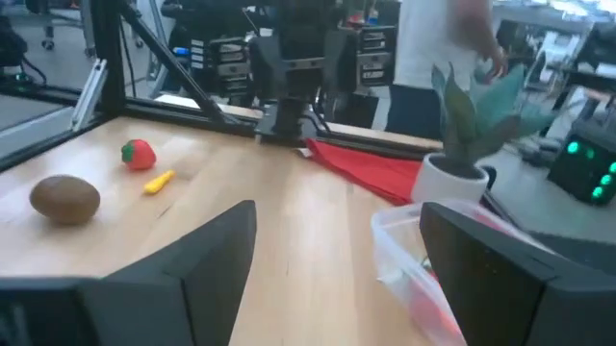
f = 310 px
How far does the strawberry sit from the gripper fingertips?
a) 91 cm
b) 21 cm
c) 190 cm
d) 43 cm
d)

